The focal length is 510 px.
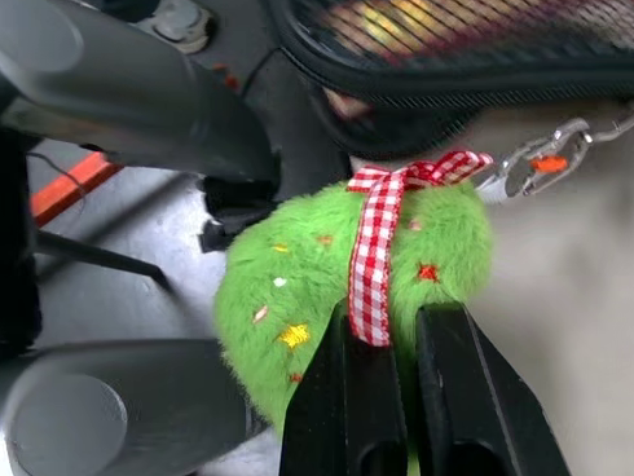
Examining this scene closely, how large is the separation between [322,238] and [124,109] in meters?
0.297

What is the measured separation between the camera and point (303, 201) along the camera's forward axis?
4.65 inches

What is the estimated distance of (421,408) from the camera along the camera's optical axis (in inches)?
2.84

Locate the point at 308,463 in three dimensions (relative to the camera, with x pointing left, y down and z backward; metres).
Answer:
(0.001, 0.028, -0.062)

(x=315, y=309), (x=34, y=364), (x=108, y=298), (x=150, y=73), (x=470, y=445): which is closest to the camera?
(x=470, y=445)

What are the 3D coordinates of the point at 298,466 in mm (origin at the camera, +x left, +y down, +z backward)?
(2, 28, -62)

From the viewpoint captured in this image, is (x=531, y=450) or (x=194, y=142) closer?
(x=531, y=450)

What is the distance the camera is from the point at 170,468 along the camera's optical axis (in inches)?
11.83

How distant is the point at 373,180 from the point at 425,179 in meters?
0.010

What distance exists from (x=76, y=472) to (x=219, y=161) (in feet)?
0.980

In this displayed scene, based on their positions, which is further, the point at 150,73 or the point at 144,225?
the point at 144,225

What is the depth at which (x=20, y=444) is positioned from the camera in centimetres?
24.5

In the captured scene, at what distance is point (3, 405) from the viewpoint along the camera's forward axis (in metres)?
0.249

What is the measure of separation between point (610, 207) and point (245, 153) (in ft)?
1.295

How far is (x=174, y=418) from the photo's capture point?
29.7 cm

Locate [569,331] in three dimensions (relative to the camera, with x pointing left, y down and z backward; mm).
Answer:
(-82, 30, -160)

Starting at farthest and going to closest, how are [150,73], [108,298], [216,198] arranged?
[108,298] → [216,198] → [150,73]

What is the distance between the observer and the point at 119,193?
956mm

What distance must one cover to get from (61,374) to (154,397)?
51 millimetres

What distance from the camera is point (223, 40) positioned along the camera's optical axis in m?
0.978

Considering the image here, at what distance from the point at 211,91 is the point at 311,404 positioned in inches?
15.87

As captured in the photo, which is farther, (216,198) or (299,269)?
(216,198)

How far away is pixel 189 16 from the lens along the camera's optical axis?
0.938 meters
